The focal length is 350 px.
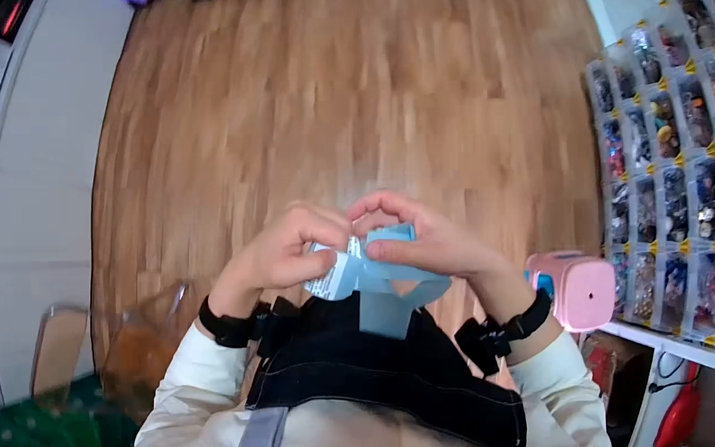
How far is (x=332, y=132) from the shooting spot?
134.8cm

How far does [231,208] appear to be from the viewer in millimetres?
1351

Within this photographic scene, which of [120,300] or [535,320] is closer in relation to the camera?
[535,320]

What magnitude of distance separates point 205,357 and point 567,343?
379 mm

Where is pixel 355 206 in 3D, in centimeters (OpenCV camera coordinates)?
(-0.2, -1.6, 32.3)

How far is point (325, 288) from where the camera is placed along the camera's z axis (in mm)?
291

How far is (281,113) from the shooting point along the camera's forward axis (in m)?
1.366

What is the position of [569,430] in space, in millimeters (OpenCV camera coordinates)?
(194, 176, 220)

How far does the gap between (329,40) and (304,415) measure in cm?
148.6

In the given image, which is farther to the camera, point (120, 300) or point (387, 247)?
point (120, 300)

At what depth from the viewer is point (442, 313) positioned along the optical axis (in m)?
1.250

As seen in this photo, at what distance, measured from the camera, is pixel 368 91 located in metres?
1.357

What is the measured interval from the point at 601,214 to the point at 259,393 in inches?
58.49

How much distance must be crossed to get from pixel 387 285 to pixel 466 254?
78mm

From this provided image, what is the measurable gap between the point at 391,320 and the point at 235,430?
0.185 metres

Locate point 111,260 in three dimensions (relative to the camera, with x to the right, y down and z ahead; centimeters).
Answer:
(-118.0, 16.7, 133.9)

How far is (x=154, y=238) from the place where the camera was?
1352 millimetres

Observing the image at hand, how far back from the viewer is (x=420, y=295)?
325mm

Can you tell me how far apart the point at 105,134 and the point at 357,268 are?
1.774 m

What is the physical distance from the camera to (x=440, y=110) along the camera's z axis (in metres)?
1.330
